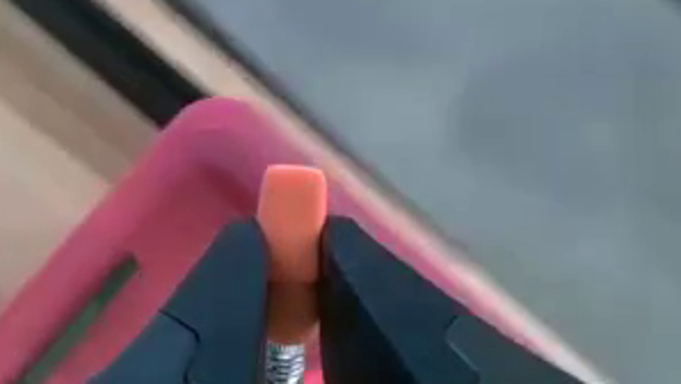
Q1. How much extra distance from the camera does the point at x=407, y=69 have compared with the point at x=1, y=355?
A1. Approximately 103.8 centimeters.

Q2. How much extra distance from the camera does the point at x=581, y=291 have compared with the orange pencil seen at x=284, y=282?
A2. Approximately 123.8 centimeters.

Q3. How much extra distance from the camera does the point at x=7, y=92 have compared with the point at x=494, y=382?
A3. Approximately 20.7 centimeters.

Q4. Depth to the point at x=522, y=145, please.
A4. I'd say 136.3 centimeters.

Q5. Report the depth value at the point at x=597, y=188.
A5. Maybe 140.9 centimeters.

